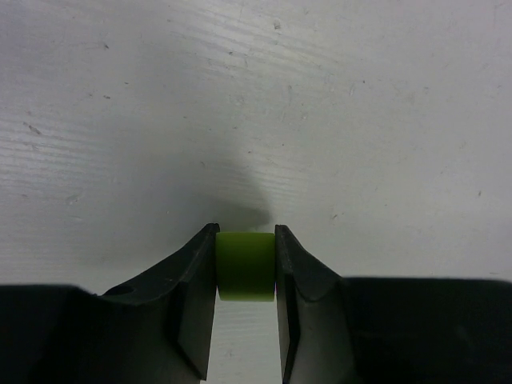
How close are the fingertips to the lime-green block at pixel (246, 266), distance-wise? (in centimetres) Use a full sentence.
The lime-green block at pixel (246, 266) is located 2.2 cm from the end effector's fingertips.
